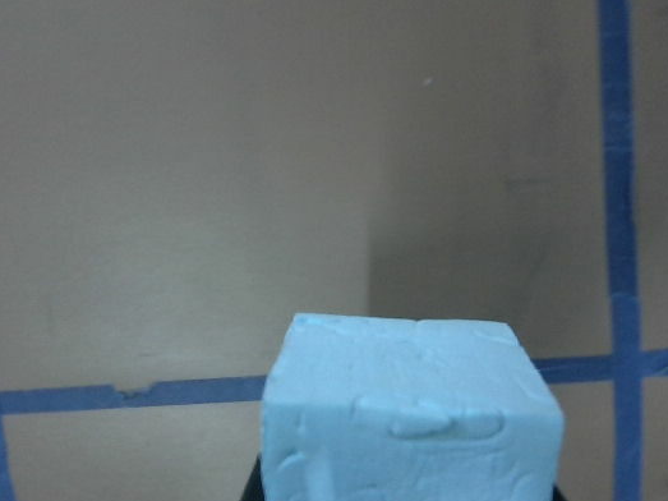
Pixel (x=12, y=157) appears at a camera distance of 219 mm.
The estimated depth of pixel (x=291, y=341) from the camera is 152 mm.
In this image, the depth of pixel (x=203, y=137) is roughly 210 mm.
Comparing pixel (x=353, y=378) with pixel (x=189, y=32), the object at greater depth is pixel (x=189, y=32).
